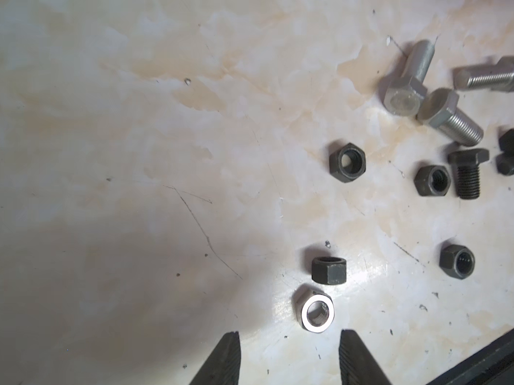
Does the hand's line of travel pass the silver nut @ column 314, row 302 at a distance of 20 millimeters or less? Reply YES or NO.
NO
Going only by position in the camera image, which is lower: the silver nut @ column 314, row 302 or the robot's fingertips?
the robot's fingertips
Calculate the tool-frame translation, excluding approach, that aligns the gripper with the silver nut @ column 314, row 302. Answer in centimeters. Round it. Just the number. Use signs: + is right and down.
[2, 3]
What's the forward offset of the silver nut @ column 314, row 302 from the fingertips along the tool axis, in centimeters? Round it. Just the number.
5
